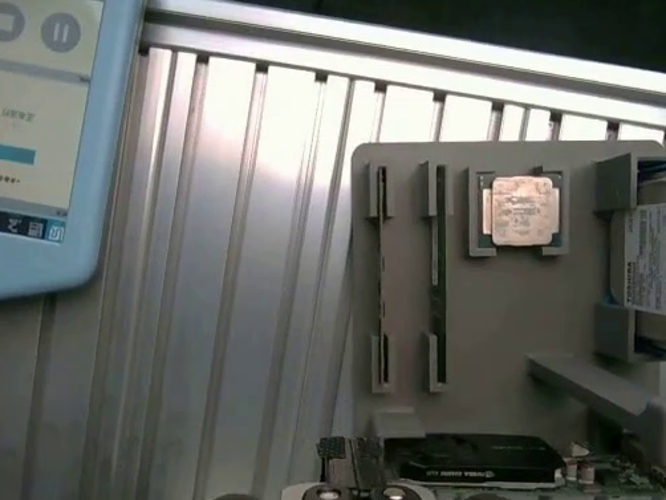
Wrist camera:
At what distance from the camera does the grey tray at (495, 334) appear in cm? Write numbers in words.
thirty-five centimetres
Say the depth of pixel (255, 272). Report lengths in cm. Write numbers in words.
thirty-five centimetres
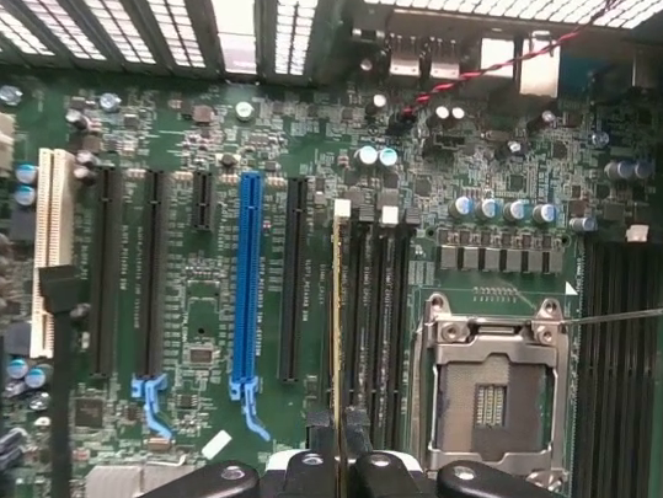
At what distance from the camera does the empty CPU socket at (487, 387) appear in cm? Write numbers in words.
twenty-three centimetres
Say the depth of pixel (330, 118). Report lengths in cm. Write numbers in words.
twenty-two centimetres
